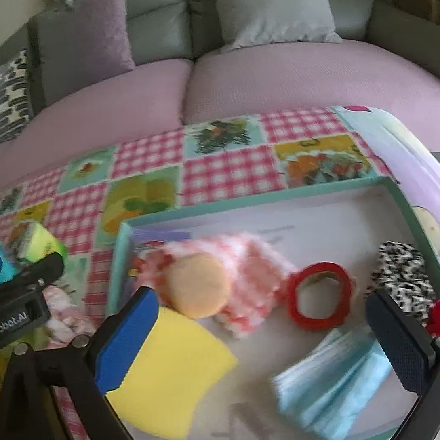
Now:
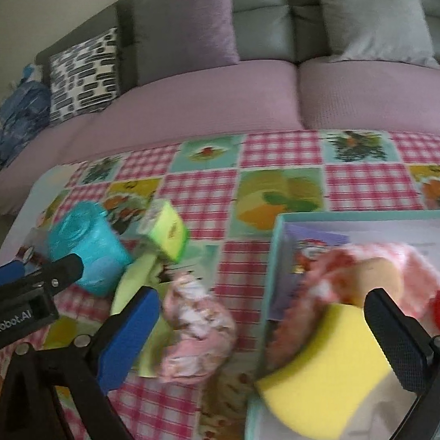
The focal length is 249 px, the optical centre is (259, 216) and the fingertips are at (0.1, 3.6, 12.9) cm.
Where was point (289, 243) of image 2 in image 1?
[130, 248]
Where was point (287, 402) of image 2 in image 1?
[124, 402]
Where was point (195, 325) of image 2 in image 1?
[58, 331]
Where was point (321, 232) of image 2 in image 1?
[165, 232]
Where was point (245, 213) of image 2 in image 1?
[109, 223]
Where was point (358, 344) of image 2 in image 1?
[179, 346]
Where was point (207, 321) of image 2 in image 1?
[71, 328]
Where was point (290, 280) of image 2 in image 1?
[128, 284]
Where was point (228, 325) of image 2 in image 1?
[89, 331]
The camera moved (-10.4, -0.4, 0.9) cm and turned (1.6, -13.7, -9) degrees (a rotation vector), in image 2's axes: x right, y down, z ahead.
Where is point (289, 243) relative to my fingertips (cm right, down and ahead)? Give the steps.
Match in image 1: (130, 248)
Lens distortion: too large to triangulate
Depth by eye ≈ 23.5 cm
Right of the camera = (x - centre x) × depth / focal length = (289 - 259) × 23.5 / 249 = 2.8 cm
Down from the camera = (y - centre y) × depth / focal length = (243 - 216) × 23.5 / 249 = 2.5 cm
Offset = (right, down, depth) - fingertips = (2.8, 2.5, 23.5) - (0.1, 3.6, 12.9) = (2.7, -1.1, 10.6) cm
Between the fingers? no
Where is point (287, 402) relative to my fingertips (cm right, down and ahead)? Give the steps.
Match in image 1: (124, 402)
Lens distortion: too large to triangulate
Depth by eye ≈ 13.0 cm
Right of the camera ≈ 1.8 cm
Down from the camera ≈ 12.3 cm
Offset = (right, down, depth) - fingertips = (1.8, 12.3, 13.0) - (0.1, 3.6, 12.9) = (1.7, 8.7, 0.1) cm
Between the fingers? no
